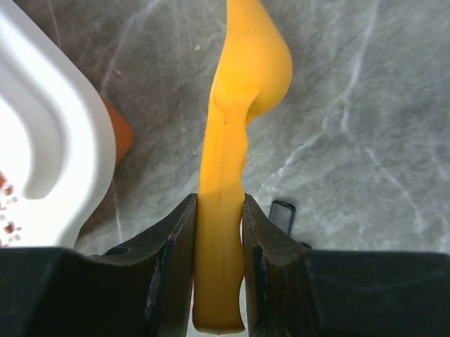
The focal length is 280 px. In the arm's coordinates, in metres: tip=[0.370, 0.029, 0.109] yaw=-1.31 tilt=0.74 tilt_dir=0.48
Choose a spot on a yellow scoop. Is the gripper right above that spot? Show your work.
Yellow scoop: at (254, 74)
Spot straight below the gripper: (220, 201)
Error right in the picture ≈ 0.015 m
Error up in the picture ≈ 0.068 m
Picture right, in the arm's axes = (cos(yaw), sin(yaw)) = (cos(-1.31), sin(-1.31)) = (0.258, -0.966)
Picture up, in the arm's axes = (-sin(yaw), cos(yaw)) = (0.966, 0.258)
Move = error right · picture right + error up · picture up = 0.015 · (0.258, -0.966) + 0.068 · (0.966, 0.258) = (0.070, 0.003) m
Target = tip + move = (0.370, 0.029) + (0.070, 0.003) = (0.440, 0.032) m
Distance to move = √(0.070² + 0.003²) = 0.070 m
Lined up (within 0.02 m)? 0.070 ≥ 0.02, so no
